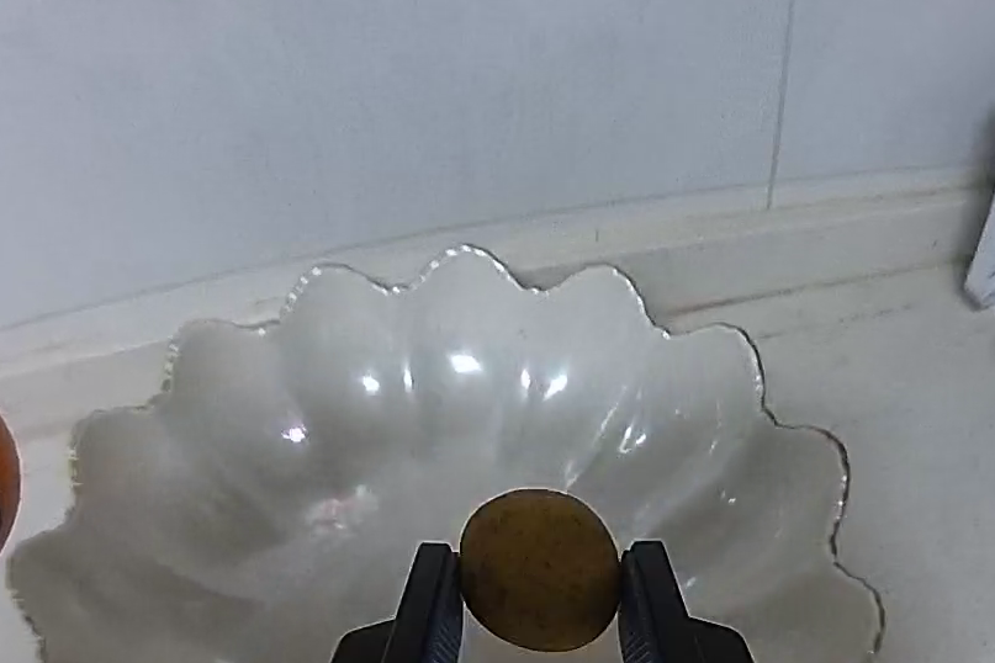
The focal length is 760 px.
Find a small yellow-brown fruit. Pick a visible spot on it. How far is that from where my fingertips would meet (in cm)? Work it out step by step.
Where the fingertips would meet: at (546, 567), depth ~ 12.9 cm
Small yellow-brown fruit: at (538, 560), depth ~ 10.4 cm
Forward = object depth - fingertip depth = 10.4 - 12.9 = -2.5 cm
Right of the fingertips ~ -0.1 cm
Down from the fingertips ~ -0.8 cm
Total distance = sqrt(forward**2 + right**2 + down**2) = sqrt((-2.5)**2 + (-0.1)**2 + (-0.8)**2) = 2.6 cm
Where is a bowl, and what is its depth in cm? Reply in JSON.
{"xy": [250, 515], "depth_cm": 29.0}
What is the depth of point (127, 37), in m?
0.25
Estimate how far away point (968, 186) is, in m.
0.39
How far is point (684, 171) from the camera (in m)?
0.35
